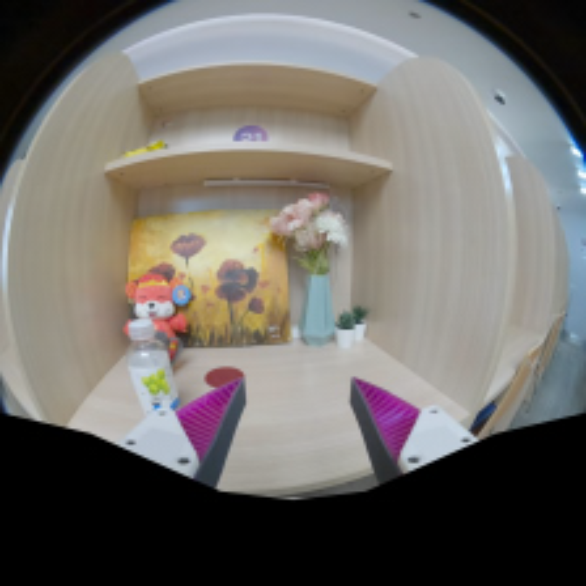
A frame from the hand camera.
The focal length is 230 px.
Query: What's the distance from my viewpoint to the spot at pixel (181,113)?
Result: About 554 mm.
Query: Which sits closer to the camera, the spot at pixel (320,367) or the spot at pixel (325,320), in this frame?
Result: The spot at pixel (320,367).
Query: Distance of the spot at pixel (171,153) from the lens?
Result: About 385 mm.
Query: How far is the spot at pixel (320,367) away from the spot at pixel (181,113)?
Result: About 956 mm.
